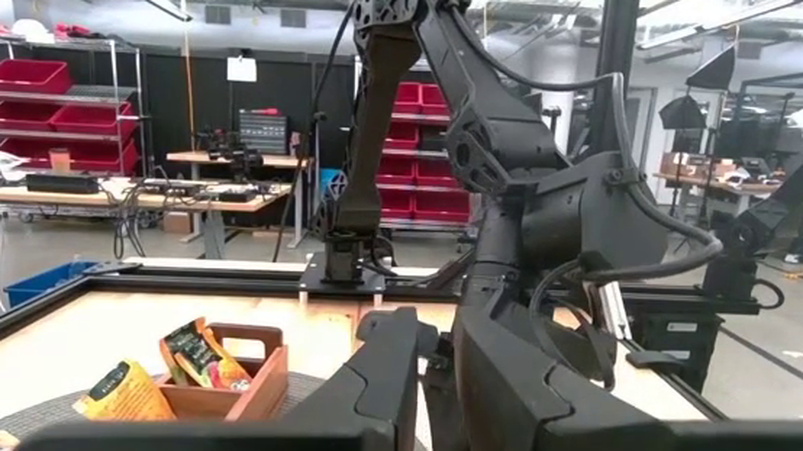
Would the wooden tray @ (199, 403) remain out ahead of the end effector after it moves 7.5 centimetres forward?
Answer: yes
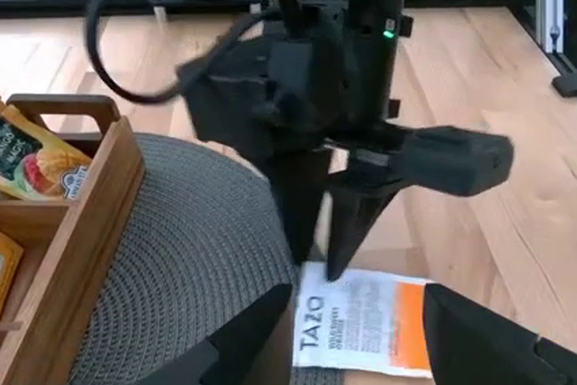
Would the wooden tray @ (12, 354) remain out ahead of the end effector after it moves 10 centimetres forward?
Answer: no
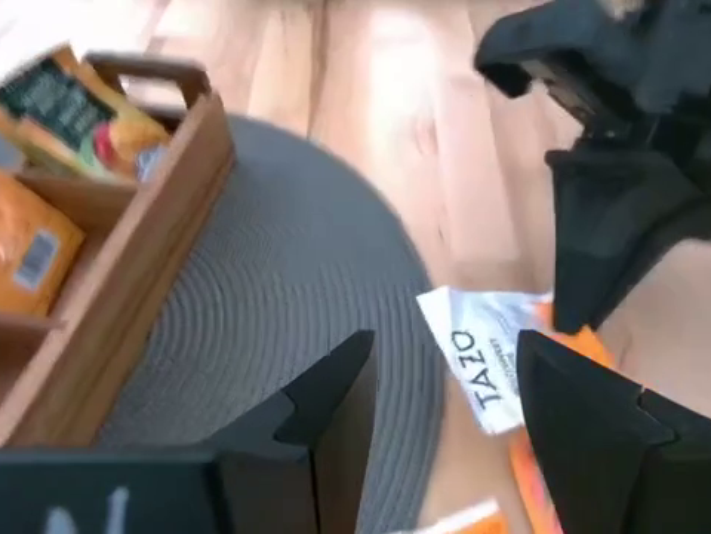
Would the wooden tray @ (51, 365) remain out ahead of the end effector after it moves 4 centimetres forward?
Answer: yes
